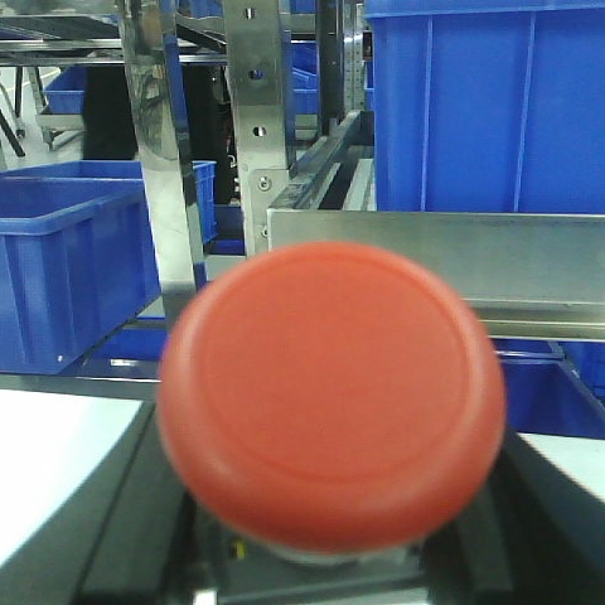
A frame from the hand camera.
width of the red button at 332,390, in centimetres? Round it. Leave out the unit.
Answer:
4
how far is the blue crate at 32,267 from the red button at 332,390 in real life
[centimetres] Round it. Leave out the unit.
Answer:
62
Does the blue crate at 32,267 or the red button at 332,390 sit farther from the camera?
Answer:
blue crate
